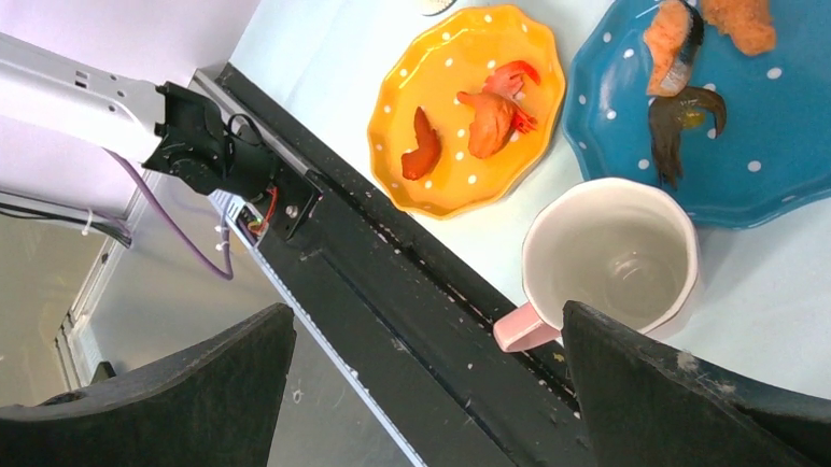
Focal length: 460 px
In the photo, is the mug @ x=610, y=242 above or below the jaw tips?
above
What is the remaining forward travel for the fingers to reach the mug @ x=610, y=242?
0.113 m
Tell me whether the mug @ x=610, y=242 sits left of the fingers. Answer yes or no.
no
